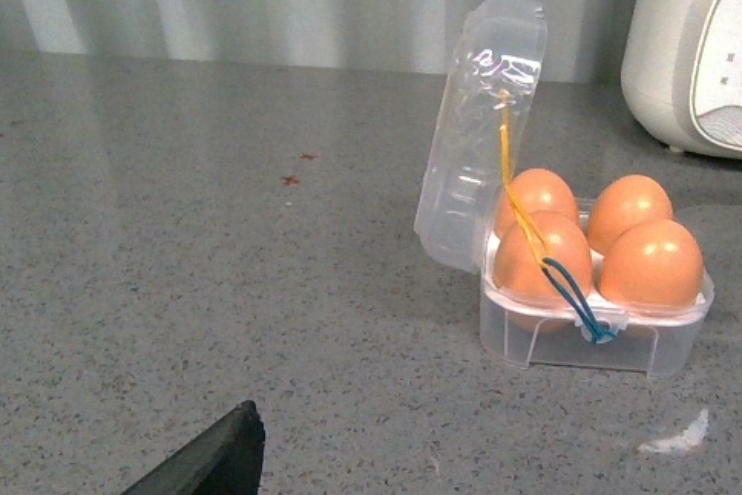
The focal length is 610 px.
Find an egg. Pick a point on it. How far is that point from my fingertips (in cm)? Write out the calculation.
Where the fingertips would meet: pixel (511, 425), depth ≈ 10.2 cm
Egg: pixel (653, 262), depth ≈ 24.4 cm
Ahead = object depth − fingertip depth = 24.4 − 10.2 = 14.2 cm
Right of the fingertips ≈ 6.9 cm
Down from the fingertips ≈ -3.5 cm
Distance = √(ahead² + right² + down²) = √(14.2² + 6.9² + (-3.5)²) = 16.2 cm
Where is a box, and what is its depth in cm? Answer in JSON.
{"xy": [494, 75], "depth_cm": 20.5}
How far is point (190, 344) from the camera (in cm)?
27.0
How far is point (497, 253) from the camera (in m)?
0.27
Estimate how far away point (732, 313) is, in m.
0.31
